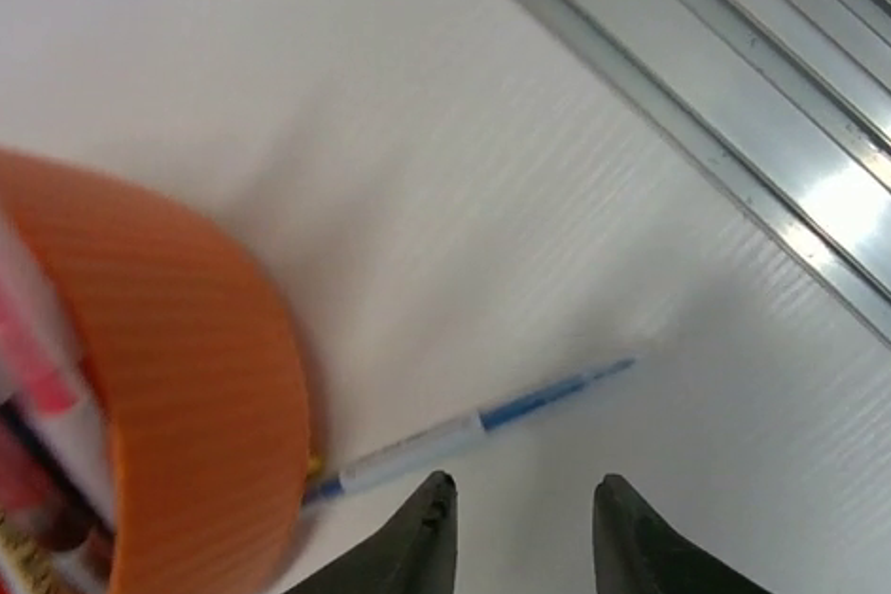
Operator: Find which of the metal rail at (867, 161) and the blue pen at (470, 422) is closer to the robot's fingertips.
A) the blue pen
B) the metal rail
Robot: A) the blue pen
Operator: from the fingertips, is the tub at (188, 426) under 33mm away
A) Yes
B) No
Robot: B) No
